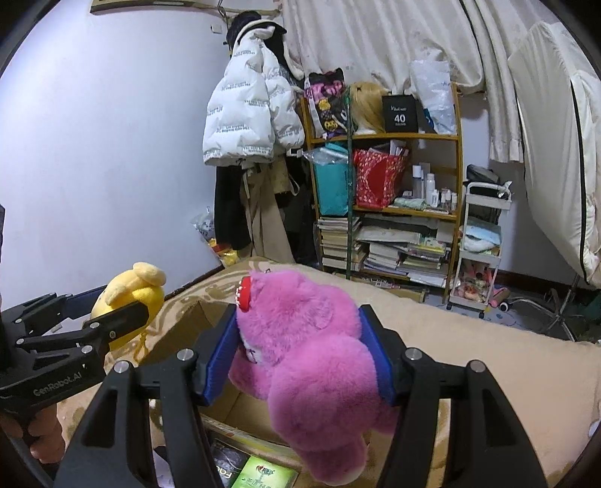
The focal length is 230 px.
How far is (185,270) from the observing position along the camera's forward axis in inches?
49.34

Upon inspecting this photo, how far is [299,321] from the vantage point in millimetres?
96

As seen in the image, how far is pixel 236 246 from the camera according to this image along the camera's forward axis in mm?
1200

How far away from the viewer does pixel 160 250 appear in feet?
3.67

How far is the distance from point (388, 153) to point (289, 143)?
1.413 feet

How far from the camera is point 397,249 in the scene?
1012 mm

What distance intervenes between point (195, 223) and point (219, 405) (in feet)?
3.63

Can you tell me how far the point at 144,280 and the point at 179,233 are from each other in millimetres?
1190

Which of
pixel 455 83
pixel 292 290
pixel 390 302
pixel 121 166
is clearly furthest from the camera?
pixel 121 166

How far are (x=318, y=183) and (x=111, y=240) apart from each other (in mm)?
1083

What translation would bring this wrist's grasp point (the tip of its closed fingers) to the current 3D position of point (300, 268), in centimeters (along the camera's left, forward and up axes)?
(-0.2, 48.5, -1.6)

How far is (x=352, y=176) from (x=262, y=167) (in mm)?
438

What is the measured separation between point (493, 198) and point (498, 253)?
0.24 metres

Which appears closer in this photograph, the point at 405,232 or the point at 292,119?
the point at 292,119

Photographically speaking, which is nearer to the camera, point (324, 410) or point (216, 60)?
point (324, 410)

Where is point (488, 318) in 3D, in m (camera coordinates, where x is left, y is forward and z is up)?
(-0.851, 0.752, -0.312)

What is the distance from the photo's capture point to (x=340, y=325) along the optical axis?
97 mm

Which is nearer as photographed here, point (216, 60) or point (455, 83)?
point (455, 83)

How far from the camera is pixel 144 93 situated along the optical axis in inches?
32.22

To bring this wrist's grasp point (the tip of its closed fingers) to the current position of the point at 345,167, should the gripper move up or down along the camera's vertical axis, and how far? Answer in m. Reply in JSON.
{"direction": "up", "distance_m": 0.382}

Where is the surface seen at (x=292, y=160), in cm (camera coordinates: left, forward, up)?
(3.9, 118.3, 47.7)

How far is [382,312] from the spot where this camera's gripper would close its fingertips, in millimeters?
320

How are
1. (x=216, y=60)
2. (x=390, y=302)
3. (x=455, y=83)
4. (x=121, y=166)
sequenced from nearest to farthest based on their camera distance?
1. (x=390, y=302)
2. (x=455, y=83)
3. (x=121, y=166)
4. (x=216, y=60)

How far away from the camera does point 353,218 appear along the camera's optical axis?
1.05 m

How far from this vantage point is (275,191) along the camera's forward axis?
45.31 inches

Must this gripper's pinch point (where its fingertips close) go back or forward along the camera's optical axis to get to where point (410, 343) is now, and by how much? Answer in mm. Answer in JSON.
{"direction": "forward", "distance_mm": 188}

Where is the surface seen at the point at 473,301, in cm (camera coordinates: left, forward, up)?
(-78.1, 80.6, -23.3)
